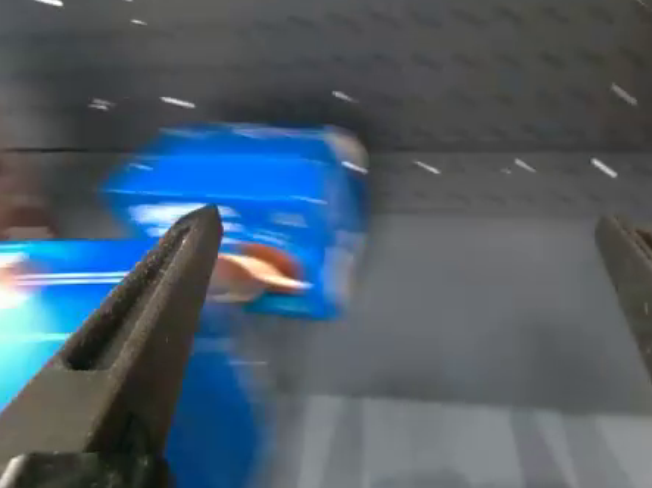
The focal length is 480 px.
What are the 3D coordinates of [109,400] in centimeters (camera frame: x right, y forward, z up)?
(-3.2, 7.4, -2.3)

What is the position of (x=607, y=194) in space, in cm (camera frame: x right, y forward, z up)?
(20.0, 32.4, 3.5)

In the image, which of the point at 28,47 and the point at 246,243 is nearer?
the point at 246,243

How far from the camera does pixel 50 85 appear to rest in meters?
0.35

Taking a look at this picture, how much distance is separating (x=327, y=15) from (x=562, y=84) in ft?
0.49

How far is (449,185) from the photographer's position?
13.52 inches

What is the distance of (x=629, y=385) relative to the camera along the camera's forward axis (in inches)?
8.98

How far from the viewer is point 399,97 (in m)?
0.31

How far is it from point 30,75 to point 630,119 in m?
0.40

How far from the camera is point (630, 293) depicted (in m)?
0.10

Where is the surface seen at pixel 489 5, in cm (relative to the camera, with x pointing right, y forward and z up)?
(9.3, 26.7, 13.6)

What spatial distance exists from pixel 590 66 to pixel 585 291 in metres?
0.14

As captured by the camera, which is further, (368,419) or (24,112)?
(24,112)

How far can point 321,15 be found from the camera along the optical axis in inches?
11.35

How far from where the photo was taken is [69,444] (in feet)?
0.22

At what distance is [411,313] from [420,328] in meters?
0.01

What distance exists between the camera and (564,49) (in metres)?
0.27

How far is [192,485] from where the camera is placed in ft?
0.57

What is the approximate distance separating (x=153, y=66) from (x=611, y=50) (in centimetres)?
28.6

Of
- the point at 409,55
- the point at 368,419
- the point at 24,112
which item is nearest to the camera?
the point at 368,419

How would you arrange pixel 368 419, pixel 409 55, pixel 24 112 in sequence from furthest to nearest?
pixel 24 112
pixel 409 55
pixel 368 419

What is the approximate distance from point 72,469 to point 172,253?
0.05 m

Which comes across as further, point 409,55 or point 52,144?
point 52,144
